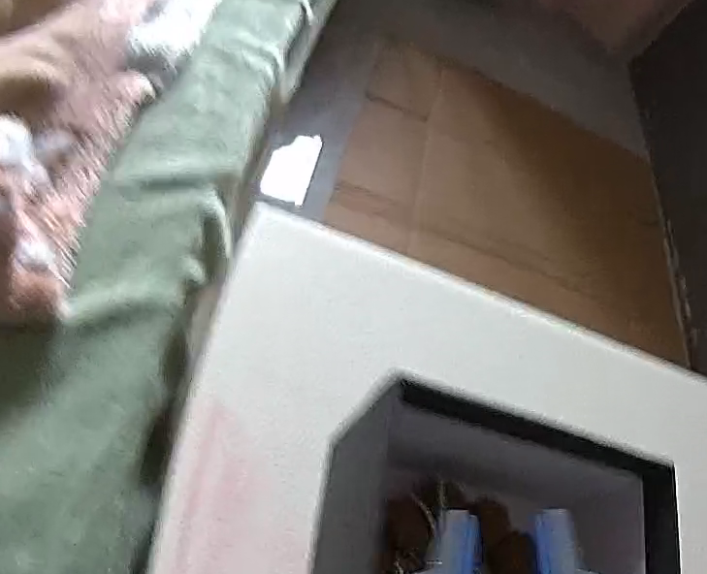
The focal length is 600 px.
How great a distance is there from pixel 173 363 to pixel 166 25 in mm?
170

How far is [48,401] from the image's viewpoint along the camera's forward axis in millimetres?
180

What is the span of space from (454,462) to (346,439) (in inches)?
1.35

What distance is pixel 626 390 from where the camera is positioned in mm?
259

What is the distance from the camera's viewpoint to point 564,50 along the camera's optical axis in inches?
55.58

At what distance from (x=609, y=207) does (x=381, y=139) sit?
19.12 inches

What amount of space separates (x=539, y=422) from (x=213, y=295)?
16.1cm

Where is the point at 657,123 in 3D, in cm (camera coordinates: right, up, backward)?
(71.8, 42.8, -130.0)

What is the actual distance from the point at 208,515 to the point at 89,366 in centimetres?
6.6

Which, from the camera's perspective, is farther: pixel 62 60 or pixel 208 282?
pixel 208 282

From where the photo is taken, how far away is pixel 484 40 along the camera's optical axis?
1280 mm

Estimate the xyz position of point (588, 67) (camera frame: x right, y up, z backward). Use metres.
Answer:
(0.581, 0.599, -1.417)

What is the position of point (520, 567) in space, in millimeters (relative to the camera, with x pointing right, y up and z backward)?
(53, -93, -176)

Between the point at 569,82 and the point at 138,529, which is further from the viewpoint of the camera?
the point at 569,82

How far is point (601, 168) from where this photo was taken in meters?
1.174

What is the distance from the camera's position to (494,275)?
900 millimetres

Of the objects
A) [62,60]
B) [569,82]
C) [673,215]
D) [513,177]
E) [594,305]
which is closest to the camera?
[62,60]

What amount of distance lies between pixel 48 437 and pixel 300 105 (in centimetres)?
86.0

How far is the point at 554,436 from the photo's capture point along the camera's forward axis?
167mm

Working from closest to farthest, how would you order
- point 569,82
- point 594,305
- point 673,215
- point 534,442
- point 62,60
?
point 534,442 < point 62,60 < point 594,305 < point 673,215 < point 569,82

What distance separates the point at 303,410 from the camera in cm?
20.2

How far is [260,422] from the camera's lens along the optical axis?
0.639 ft

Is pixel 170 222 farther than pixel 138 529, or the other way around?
pixel 170 222
